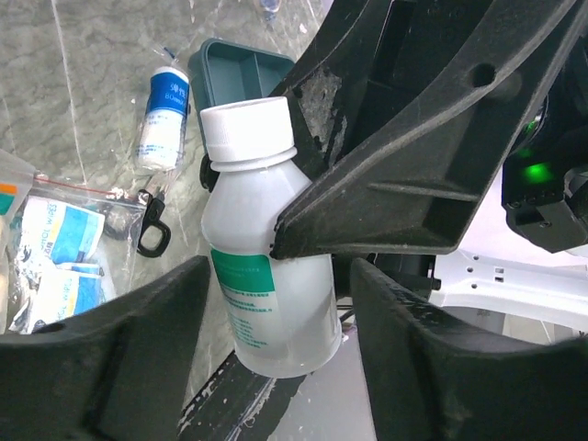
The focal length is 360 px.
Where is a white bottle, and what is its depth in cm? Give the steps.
Pixel: (278, 300)
Opposite edges: (228, 105), (301, 373)
Apparent span = √((301 − 228)² + (373 − 105)²) = 278 px
True span ≈ 9.6 cm
Distance from the camera = focal length × true span ÷ apparent span = 360 × 9.6 ÷ 278 = 12.4 cm
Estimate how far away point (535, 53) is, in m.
0.113
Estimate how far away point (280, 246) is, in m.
0.104
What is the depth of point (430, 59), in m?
0.143
